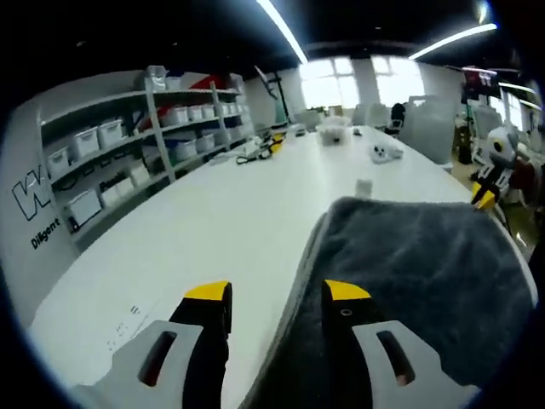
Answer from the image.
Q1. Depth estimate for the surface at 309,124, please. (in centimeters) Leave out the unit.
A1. 264.6

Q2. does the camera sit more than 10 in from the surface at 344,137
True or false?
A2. True.

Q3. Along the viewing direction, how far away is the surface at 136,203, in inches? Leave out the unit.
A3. 78.7

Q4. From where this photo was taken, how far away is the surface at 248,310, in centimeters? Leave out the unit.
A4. 17.0

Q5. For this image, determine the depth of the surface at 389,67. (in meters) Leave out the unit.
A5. 3.529

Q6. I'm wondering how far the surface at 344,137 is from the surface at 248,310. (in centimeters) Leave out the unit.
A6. 87.0

